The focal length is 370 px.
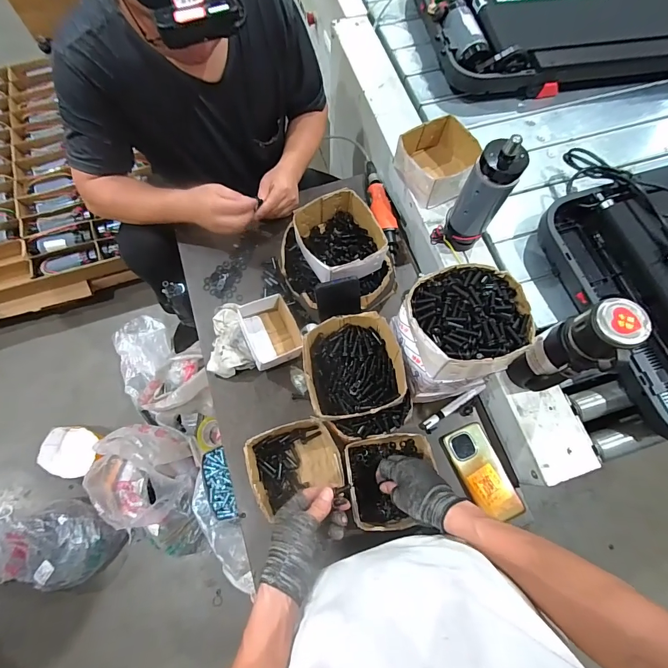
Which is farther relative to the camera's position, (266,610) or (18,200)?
(18,200)

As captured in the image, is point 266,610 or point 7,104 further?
point 7,104

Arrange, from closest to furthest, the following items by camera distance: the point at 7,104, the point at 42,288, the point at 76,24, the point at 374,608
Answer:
1. the point at 374,608
2. the point at 76,24
3. the point at 42,288
4. the point at 7,104

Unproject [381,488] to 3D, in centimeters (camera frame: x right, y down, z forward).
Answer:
(7.8, 25.4, 60.4)

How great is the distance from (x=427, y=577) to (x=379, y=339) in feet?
1.119

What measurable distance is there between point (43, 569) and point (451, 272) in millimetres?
1352

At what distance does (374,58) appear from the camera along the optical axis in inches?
36.18

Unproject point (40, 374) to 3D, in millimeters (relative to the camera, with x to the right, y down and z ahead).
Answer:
(-1067, 146, 1334)

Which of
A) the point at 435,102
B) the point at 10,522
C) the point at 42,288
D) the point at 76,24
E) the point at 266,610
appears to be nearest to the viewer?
the point at 266,610

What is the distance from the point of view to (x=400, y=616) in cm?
33.1

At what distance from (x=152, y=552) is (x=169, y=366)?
0.686 meters

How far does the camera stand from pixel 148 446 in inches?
41.64

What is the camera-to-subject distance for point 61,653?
1097 mm

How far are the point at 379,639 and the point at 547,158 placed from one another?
3.014 ft

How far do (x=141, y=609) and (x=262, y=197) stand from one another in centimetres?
126.3

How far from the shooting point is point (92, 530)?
1.104 metres

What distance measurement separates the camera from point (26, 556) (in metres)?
1.065

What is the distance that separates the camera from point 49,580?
1.050 m

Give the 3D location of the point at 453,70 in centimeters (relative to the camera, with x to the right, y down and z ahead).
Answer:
(27.5, -60.7, 84.6)

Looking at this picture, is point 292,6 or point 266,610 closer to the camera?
point 266,610

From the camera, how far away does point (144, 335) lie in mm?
1315

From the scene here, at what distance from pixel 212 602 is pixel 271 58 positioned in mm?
1470

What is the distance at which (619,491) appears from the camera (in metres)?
1.265
